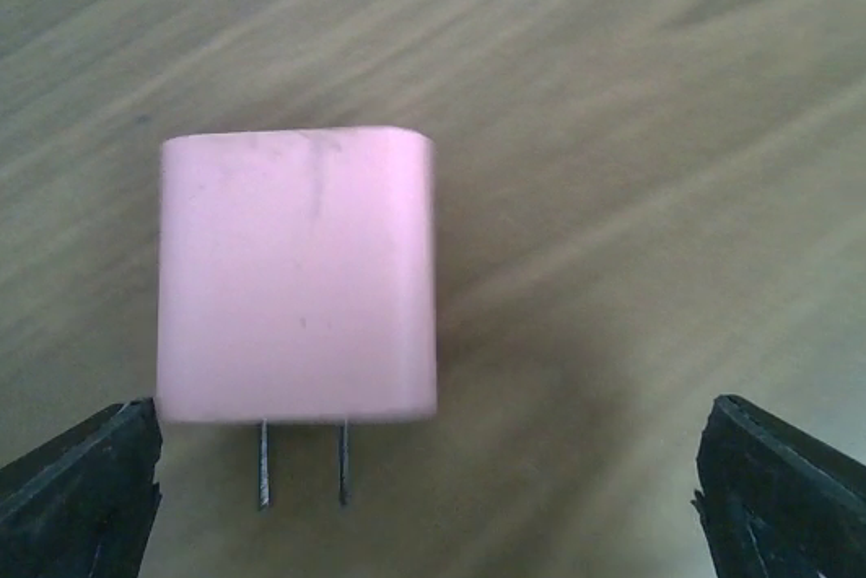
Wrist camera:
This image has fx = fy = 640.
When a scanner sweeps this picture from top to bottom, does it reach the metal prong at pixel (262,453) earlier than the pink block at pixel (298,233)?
No.
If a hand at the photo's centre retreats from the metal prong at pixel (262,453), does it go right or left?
Right.
